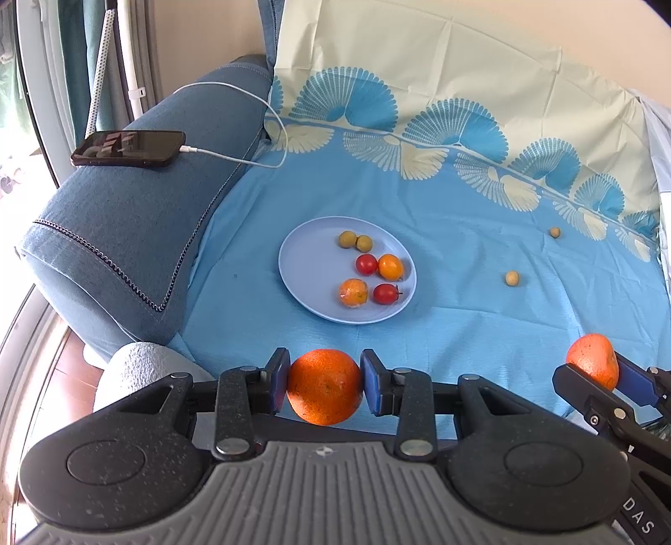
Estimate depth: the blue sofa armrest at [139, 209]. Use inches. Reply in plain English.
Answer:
The blue sofa armrest at [139, 209] lies at roughly 11.9in from the camera.
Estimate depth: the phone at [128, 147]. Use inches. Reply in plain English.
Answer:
The phone at [128, 147] lies at roughly 12.7in from the camera.
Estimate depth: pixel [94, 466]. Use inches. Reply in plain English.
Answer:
Pixel [94, 466] lies at roughly 1.7in from the camera.
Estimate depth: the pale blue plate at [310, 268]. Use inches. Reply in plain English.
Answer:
The pale blue plate at [310, 268] lies at roughly 17.6in from the camera.
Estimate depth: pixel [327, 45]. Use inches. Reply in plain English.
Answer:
Pixel [327, 45] lies at roughly 22.8in from the camera.
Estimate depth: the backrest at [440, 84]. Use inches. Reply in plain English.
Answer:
The backrest at [440, 84] lies at roughly 24.2in from the camera.
